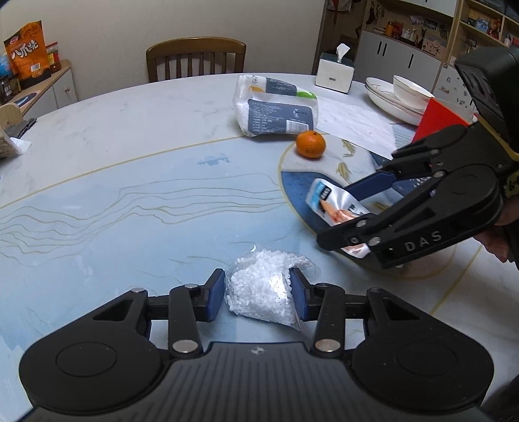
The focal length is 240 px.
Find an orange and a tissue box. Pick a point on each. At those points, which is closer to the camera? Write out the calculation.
Orange: at (310, 144), depth ≈ 27.6 cm
Tissue box: at (336, 70), depth ≈ 47.9 cm
Comparison: 27.6 < 47.9
Closer: orange
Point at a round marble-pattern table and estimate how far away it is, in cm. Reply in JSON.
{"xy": [130, 182], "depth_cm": 23.3}
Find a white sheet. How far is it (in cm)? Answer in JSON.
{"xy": [354, 123], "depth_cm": 38.2}
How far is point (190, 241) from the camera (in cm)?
19.3
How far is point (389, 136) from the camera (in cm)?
37.2
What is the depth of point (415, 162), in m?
0.17
